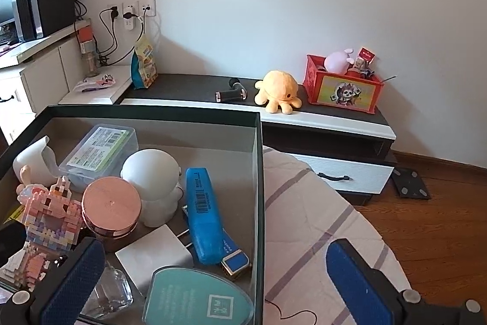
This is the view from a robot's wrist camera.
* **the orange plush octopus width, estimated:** 6.3 inches
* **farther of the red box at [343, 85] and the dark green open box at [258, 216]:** The red box
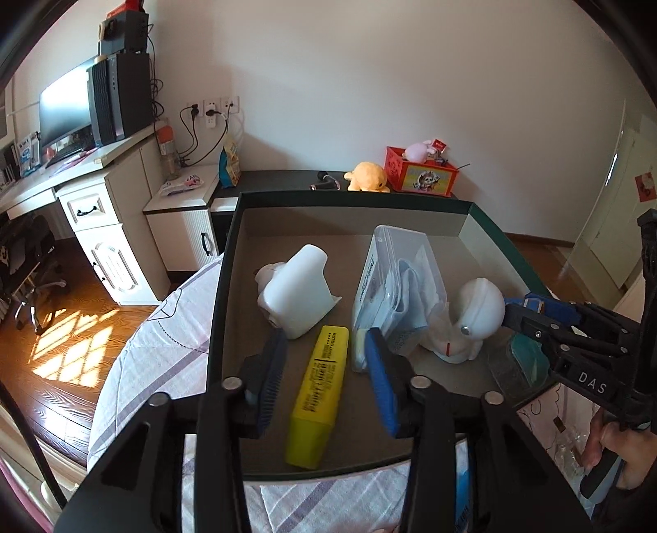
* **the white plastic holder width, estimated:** 1.8 inches
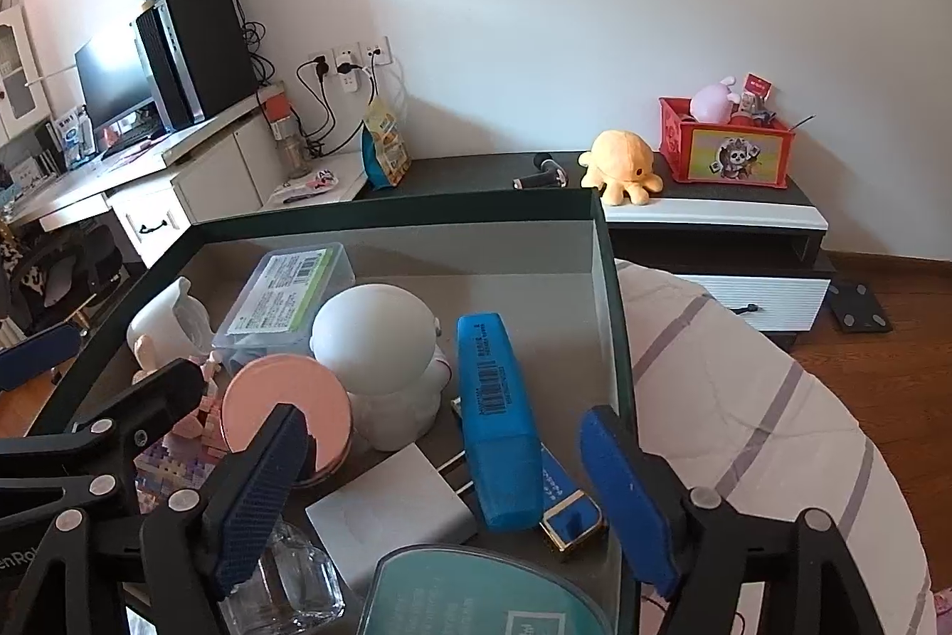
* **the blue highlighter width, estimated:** 1.0 inches
